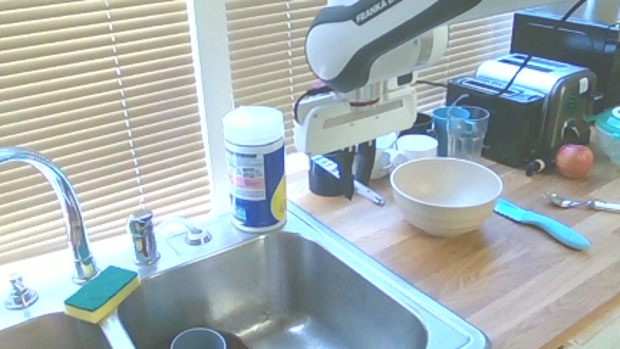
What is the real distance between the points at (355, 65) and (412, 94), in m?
0.251
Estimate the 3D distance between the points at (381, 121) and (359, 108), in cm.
5.8
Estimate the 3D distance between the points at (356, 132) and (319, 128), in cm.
6.7
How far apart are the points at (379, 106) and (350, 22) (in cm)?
24.9
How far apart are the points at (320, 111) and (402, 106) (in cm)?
14.5
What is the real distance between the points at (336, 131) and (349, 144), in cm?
3.6
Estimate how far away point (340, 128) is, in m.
0.805
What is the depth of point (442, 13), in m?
0.513
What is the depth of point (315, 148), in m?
0.796
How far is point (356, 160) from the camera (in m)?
0.852
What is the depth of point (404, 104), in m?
0.845
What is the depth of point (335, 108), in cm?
78.5
